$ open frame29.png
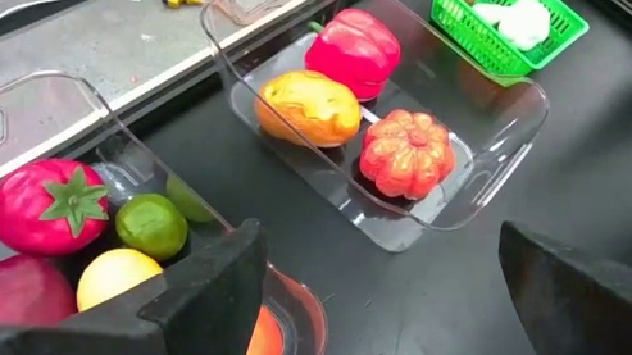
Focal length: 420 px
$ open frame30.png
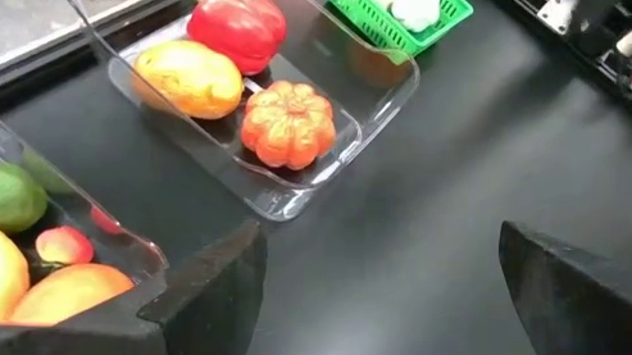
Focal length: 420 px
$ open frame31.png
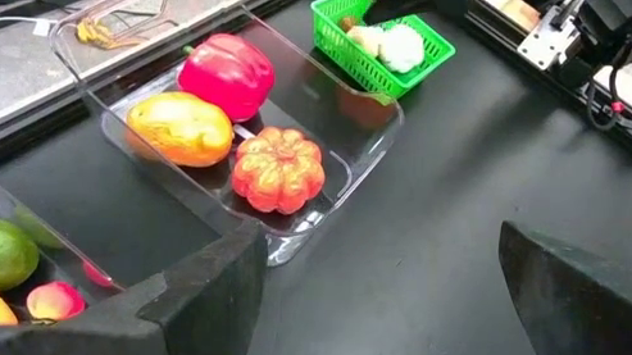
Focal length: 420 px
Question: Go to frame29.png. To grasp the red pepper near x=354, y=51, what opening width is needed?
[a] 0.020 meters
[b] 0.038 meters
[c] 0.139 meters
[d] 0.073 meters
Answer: [d]

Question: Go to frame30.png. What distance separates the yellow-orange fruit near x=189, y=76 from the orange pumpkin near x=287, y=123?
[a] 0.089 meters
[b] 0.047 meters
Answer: [a]

